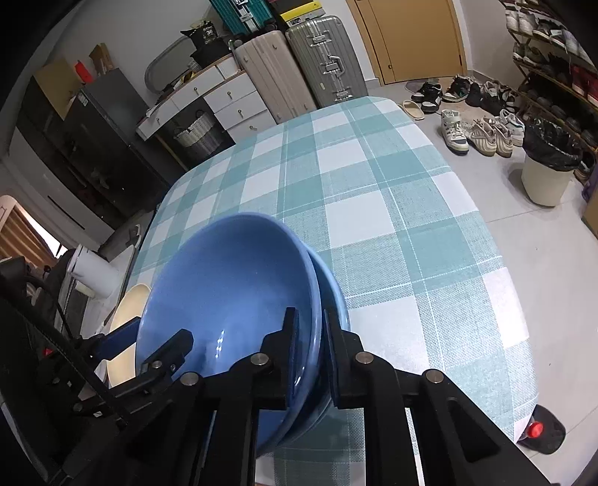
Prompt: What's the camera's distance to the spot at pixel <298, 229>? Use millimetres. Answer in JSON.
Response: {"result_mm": 298}

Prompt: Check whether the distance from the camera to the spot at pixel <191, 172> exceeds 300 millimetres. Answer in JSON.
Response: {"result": true}

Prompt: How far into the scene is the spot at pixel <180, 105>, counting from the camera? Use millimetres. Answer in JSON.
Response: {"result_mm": 1131}

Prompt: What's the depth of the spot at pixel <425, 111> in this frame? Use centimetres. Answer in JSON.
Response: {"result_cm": 105.1}

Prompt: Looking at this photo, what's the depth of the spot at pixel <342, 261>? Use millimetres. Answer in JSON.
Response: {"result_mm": 248}

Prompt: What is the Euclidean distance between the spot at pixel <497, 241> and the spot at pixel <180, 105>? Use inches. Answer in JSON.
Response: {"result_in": 74.8}

